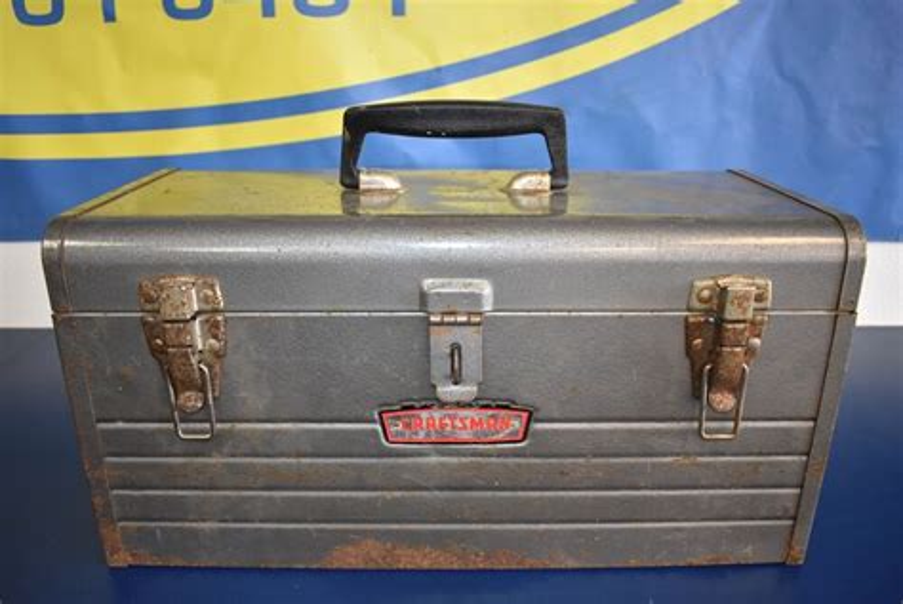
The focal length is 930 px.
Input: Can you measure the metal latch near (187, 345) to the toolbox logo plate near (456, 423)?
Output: 0.164 m
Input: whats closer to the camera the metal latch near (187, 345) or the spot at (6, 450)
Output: the metal latch near (187, 345)
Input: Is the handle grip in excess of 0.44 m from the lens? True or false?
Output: true
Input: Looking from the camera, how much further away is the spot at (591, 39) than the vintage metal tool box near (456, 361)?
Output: 0.269 m
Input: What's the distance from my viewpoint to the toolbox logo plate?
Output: 0.563 m
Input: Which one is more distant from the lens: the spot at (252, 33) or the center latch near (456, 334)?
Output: the spot at (252, 33)
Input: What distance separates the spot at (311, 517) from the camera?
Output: 0.590 m
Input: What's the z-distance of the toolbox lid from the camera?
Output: 0.528 m
